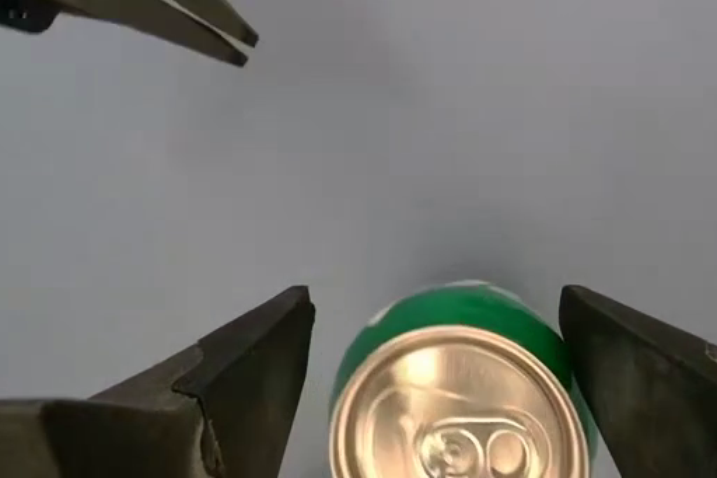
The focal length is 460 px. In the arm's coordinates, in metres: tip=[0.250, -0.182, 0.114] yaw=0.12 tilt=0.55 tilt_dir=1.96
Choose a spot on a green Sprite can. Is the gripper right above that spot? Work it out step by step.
Green Sprite can: pixel (453, 405)
Spot straight below the gripper: (435, 309)
Error right in the image ~ 0.004 m
Error up in the image ~ -0.020 m
Image right, in the arm's axes = (cos(yaw), sin(yaw)) = (cos(0.12), sin(0.12)) = (0.993, 0.120)
Image up, in the arm's axes = (-sin(yaw), cos(yaw)) = (-0.120, 0.993)
Move = error right * image right + error up * image up = 0.004 * (0.993, 0.120) + (-0.020) * (-0.120, 0.993) = (0.006, -0.019) m
New position = tip + move = (0.250, -0.182) + (0.006, -0.019) = (0.256, -0.201) m
Length of the move = sqrt(0.006**2 + (-0.019)**2) = 0.01992 m
Lined up (within 0.02 m)? 0.01992 < 0.02, so yes
